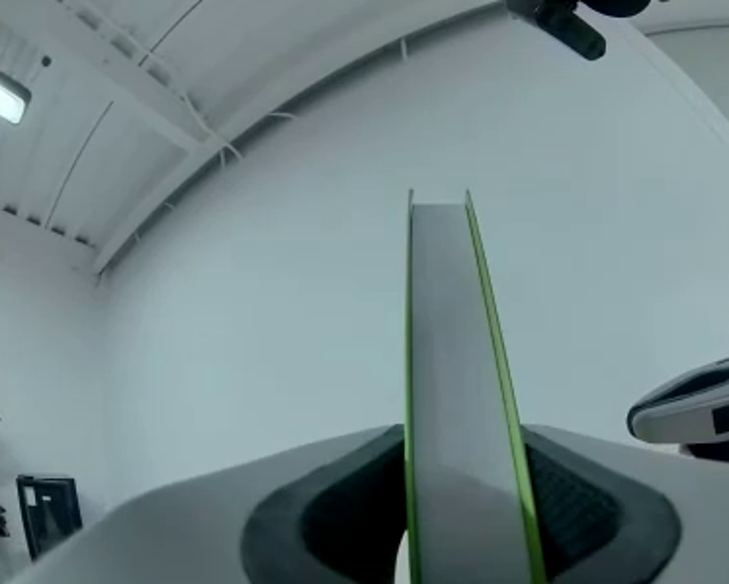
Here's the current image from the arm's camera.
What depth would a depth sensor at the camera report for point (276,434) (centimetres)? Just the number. 95.5
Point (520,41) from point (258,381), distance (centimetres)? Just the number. 160.5
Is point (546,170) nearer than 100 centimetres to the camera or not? Yes
